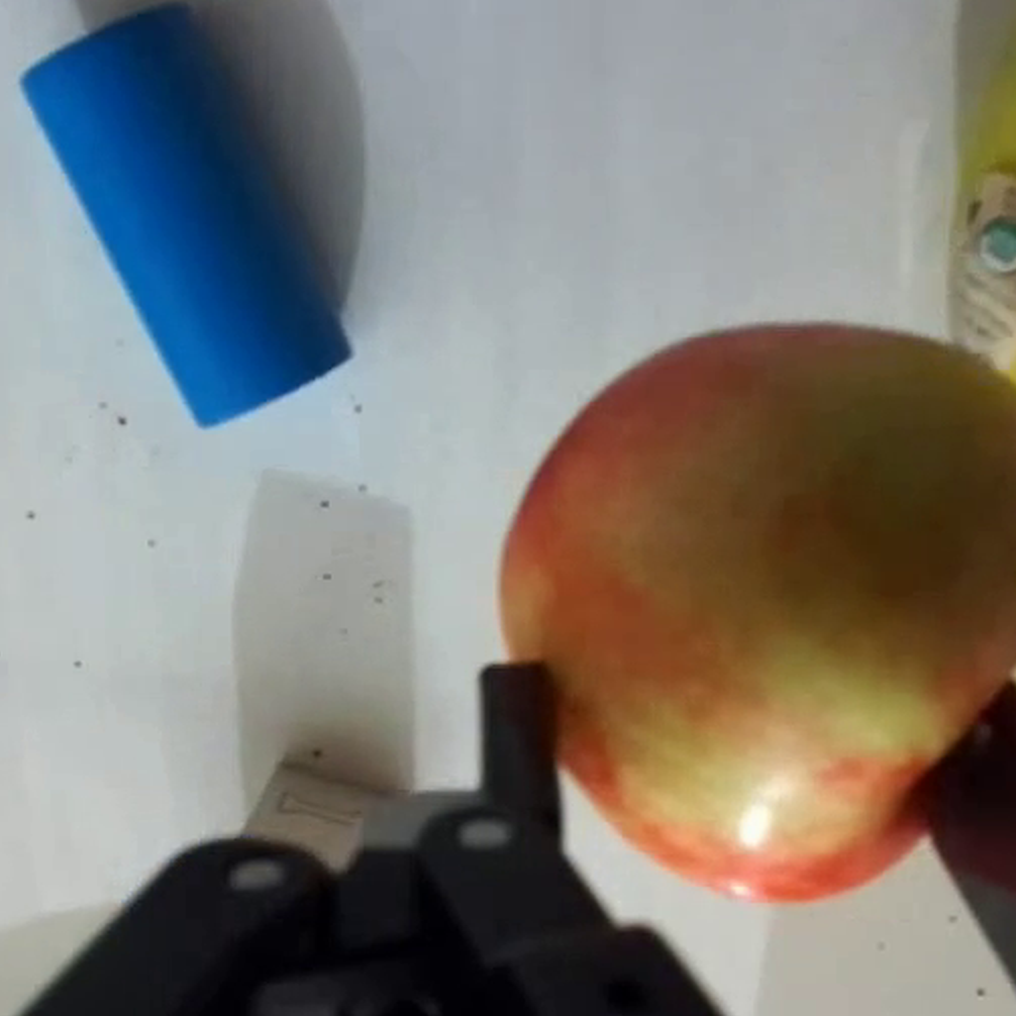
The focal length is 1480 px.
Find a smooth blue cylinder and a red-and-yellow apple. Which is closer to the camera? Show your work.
Smooth blue cylinder: pixel (132, 99), depth ≈ 22.7 cm
Red-and-yellow apple: pixel (806, 524), depth ≈ 14.4 cm
Comparison: 14.4 < 22.7
Closer to the camera: red-and-yellow apple
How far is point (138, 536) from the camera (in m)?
0.279
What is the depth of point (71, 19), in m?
0.247
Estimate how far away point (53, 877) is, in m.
0.310
